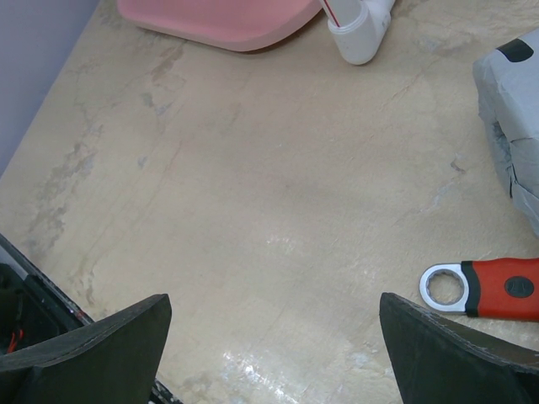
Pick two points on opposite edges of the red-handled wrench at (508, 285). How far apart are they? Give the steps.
Actual size ≈ 3.5 cm
Opposite edges: (506, 318), (511, 259)
Size in pixels = √((511 − 506)² + (318 − 259)²) = 59 px
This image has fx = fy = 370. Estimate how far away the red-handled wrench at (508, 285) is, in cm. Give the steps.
Depth = focal length × actual size / size in pixels = 370 × 3.5 / 59 = 21.9 cm
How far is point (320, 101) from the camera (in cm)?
33.8
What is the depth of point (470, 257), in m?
0.236
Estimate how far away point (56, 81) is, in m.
0.636
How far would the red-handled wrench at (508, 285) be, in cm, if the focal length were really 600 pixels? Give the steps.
Depth = focal length × actual size / size in pixels = 600 × 3.5 / 59 = 35.6 cm
